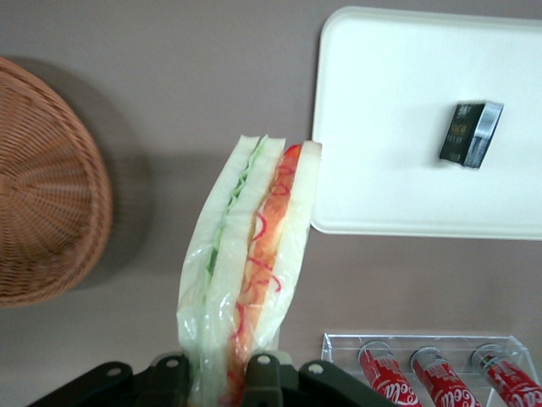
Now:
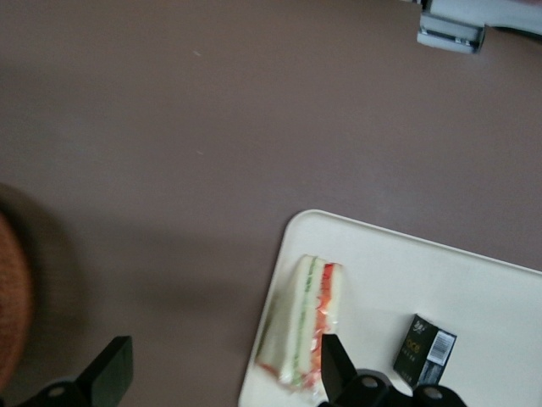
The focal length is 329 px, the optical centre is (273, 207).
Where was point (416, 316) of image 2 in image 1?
[458, 104]
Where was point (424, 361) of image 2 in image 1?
[471, 138]
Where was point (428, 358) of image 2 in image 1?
[476, 133]
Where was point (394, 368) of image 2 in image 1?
[440, 156]
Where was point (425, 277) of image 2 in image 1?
[466, 62]
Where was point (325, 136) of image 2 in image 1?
out of view
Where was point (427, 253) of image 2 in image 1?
[468, 35]
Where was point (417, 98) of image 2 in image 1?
out of view
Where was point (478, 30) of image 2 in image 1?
out of view
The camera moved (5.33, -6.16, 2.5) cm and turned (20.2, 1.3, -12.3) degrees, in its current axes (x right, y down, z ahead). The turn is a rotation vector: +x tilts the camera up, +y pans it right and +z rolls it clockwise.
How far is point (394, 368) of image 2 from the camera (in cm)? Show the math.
Same point in image 1: (440, 156)
Lens distortion: small
Corrected for the turn = (440, 156) rotated by (-20.2, -1.3, 12.3) degrees = (430, 309)
Shift in y = 309 − 368 = -59 px
Pixels from centre = 309 − 207 = 102 px
Depth = (focal length × move down − pixels from centre × move ahead) ÷ shift = (329 × (-6.16) − 102 × 2.5) ÷ (-59) = (-2026.64 − 255) ÷ (-59) = -2281.64 ÷ (-59) = 38.7 cm
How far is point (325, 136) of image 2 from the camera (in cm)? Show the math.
Same point in image 1: out of view, so can't triangulate
Depth ≈ 39.7 cm
